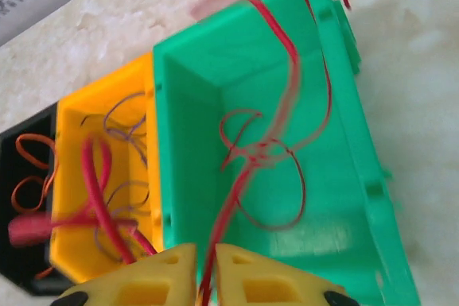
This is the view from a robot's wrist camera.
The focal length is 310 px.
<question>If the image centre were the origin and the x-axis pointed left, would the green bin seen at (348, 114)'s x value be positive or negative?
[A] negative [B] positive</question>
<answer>[A]</answer>
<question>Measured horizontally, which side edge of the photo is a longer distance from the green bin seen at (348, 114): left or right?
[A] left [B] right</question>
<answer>[A]</answer>
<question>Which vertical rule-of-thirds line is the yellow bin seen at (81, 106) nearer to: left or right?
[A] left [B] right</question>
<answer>[A]</answer>
